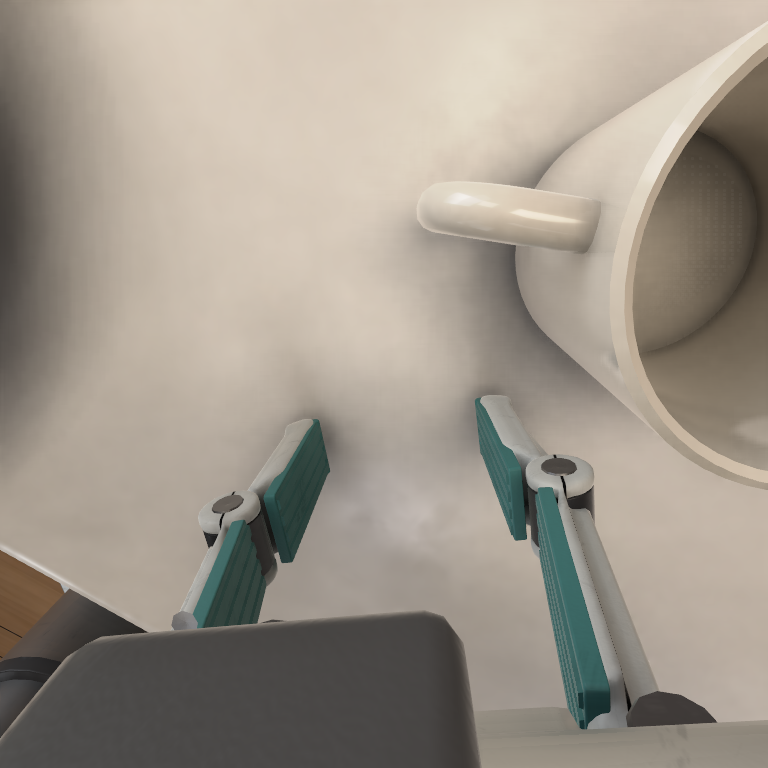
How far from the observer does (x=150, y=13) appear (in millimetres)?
155

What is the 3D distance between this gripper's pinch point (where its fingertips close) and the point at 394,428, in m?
0.028

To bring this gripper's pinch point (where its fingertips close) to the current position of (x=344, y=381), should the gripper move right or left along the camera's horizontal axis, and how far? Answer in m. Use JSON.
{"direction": "left", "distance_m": 0.022}

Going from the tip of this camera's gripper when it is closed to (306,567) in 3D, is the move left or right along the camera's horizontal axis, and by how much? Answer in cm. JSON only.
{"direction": "left", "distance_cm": 4.3}

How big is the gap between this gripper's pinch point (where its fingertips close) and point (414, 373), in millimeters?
37

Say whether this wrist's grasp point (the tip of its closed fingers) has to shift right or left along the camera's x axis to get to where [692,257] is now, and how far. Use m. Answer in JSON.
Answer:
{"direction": "right", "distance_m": 0.104}

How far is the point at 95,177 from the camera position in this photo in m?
0.172

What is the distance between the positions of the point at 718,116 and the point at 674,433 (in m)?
0.110

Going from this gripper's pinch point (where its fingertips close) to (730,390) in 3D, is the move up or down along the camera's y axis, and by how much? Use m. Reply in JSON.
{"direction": "up", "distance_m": 0.025}

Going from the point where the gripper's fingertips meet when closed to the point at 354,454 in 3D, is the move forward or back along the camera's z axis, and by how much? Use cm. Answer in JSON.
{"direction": "forward", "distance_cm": 3.2}

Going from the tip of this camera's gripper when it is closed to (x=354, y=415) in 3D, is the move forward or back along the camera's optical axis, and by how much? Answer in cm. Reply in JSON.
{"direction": "forward", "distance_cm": 2.6}

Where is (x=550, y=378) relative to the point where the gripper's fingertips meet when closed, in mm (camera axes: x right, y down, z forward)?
(62, -29, 16)

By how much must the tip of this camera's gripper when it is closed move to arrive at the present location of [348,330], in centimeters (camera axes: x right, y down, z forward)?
(-2.0, -4.8, 1.5)

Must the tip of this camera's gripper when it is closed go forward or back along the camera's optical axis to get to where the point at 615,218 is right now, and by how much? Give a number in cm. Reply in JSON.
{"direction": "back", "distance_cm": 8.8}

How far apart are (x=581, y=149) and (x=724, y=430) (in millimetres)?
83

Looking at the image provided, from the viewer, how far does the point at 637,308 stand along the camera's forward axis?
17.0 cm

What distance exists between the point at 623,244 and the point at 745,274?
121mm

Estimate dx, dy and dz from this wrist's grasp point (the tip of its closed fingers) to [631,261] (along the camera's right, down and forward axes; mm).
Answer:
(38, -48, -90)

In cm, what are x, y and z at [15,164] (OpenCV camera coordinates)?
(-13.9, -8.3, 17.3)

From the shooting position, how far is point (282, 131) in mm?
164
